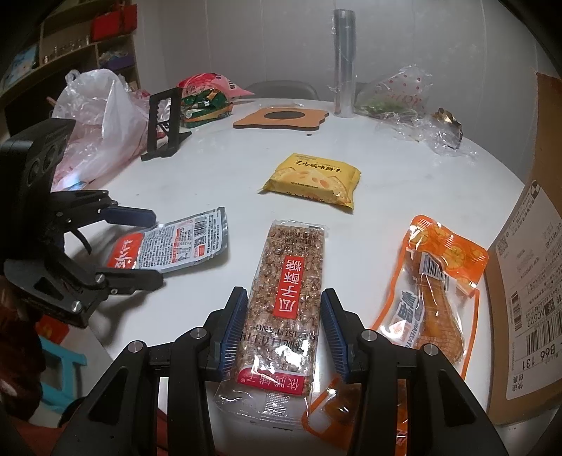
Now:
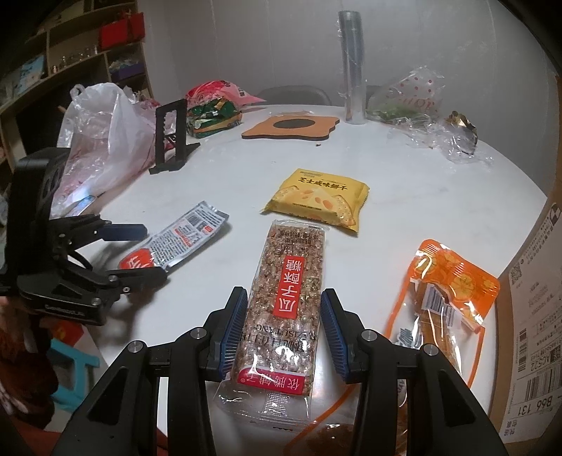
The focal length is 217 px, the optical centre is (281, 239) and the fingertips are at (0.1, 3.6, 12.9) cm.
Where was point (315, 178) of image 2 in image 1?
[310, 161]
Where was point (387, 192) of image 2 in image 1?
[378, 178]
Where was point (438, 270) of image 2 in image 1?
[430, 242]
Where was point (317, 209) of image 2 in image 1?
[314, 187]
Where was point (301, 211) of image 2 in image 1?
[299, 190]
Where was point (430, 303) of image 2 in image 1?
[426, 268]
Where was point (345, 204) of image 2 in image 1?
[340, 184]
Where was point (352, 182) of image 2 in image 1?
[345, 166]
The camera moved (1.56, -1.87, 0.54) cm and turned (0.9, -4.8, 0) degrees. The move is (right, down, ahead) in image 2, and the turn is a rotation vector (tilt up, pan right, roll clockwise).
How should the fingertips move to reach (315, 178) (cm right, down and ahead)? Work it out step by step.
In image 1: (310, 161)
Lens distortion: small
With the camera's turn undone = (310, 161) rotated by (-0.9, 4.8, 0) degrees = (329, 164)
Shift in x = 329 - 315 = 14 px
Pixels from centre = 329 - 281 = 48 px
Depth = (focal length × move right - pixels from centre × move ahead) / shift = (217 × 1.56 - 48 × 0.54) / 14 = (338.52 - 25.92) / 14 = 312.6 / 14 = 22.3 cm
Right of the camera ≈ 3.7 cm
Down from the camera ≈ -6.6 cm
Offset = (right, down, depth) - fingertips = (3.7, -6.6, 22.3) - (0.1, 3.6, 12.9) = (3.6, -10.2, 9.4) cm
If I closed now, would that point be between the fingertips? no
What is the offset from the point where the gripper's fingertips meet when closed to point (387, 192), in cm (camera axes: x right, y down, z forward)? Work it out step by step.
In image 1: (378, 178)
Lens distortion: too large to triangulate
Depth by eye ≈ 22.8 cm
Right of the camera ≈ 12.4 cm
Down from the camera ≈ -5.5 cm
Offset = (right, down, depth) - fingertips = (12.4, -5.5, 22.8) - (0.1, 3.6, 12.9) = (12.3, -9.1, 9.9) cm
If I closed now, would that point be between the fingertips? no
